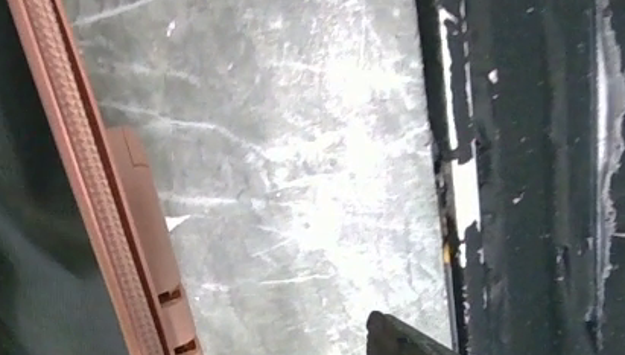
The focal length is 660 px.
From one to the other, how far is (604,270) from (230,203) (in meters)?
0.171

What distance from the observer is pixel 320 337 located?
285 millimetres

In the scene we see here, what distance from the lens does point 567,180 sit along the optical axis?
296 millimetres

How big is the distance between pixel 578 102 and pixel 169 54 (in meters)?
0.165

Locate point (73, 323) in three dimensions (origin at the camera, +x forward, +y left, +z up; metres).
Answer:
(0.197, 0.076, -0.046)

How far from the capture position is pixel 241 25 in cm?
24.0

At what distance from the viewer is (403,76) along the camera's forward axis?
26.4cm

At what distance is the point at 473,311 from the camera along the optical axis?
30.3 cm

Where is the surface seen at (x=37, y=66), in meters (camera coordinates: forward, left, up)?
(0.120, 0.052, 0.021)

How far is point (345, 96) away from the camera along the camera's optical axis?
25.9cm

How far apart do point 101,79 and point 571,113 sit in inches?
7.36

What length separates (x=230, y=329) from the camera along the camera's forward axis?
0.889 feet

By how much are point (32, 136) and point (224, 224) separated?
0.111 m

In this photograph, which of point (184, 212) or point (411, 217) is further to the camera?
point (411, 217)

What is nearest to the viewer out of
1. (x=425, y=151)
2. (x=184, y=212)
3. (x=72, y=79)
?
(x=72, y=79)

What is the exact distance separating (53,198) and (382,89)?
0.458 feet

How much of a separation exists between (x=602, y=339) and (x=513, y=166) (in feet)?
0.334

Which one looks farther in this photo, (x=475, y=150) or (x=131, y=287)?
(x=475, y=150)

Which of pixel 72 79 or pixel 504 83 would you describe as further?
pixel 504 83

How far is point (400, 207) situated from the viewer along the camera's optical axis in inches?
10.98

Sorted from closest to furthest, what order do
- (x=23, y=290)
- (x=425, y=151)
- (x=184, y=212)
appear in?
1. (x=23, y=290)
2. (x=184, y=212)
3. (x=425, y=151)

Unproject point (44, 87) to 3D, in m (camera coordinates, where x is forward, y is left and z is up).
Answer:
(0.121, 0.051, 0.017)

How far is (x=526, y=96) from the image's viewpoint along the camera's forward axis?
28.0 cm
